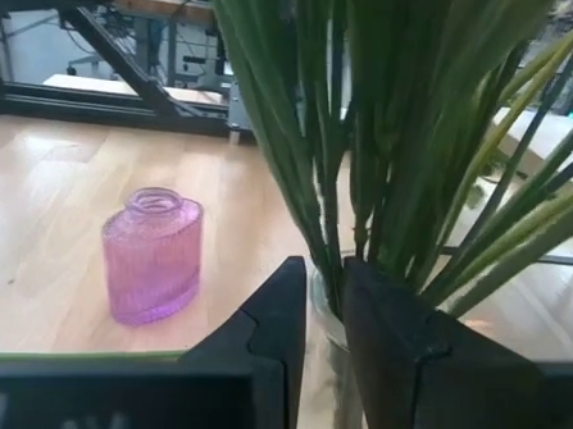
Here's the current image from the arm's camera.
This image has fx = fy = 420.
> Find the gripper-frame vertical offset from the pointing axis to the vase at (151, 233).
down: 47 millimeters
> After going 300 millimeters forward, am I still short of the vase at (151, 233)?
nope
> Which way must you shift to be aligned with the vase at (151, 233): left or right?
left
